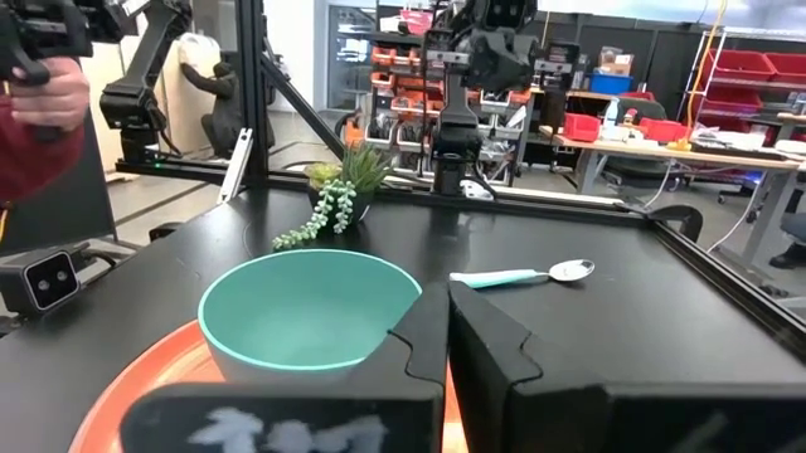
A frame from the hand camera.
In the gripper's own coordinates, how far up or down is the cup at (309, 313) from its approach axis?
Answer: Down: 12.8 cm
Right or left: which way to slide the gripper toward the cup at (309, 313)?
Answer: Left
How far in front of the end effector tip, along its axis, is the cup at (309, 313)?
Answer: ~19.2 cm
